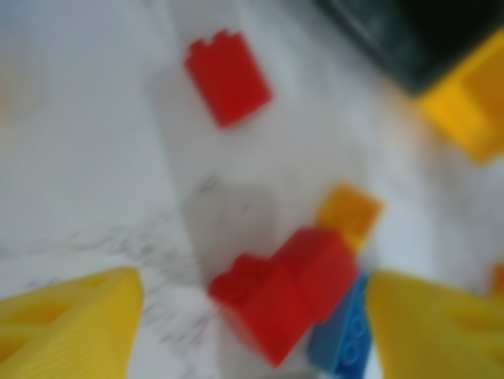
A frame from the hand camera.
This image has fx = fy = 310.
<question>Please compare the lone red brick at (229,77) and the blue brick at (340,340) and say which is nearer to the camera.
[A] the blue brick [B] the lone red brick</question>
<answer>[B]</answer>
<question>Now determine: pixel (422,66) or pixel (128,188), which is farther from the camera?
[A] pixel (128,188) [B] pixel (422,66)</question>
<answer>[B]</answer>
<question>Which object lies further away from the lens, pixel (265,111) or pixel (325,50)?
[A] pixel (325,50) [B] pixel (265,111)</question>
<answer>[A]</answer>
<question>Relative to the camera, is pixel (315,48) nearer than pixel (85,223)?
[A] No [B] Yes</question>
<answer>[A]</answer>
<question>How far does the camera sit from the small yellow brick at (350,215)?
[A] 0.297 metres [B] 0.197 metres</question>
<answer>[B]</answer>
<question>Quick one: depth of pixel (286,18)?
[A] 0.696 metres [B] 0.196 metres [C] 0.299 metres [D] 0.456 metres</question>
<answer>[B]</answer>
